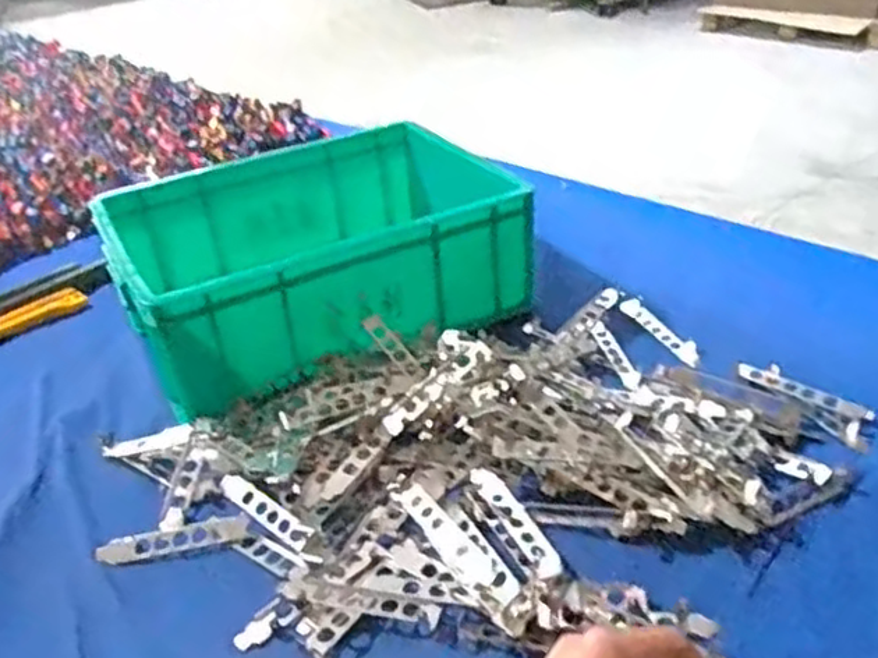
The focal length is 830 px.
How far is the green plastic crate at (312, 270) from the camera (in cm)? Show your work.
Edges: (129, 321), (531, 188)
Actual span ≈ 47.5 cm
Span in the image = √((531 - 129)² + (321 - 188)²) = 423 px
Depth = focal length · actual span / span in the image = 830 · 47.5 / 423 = 93.2 cm
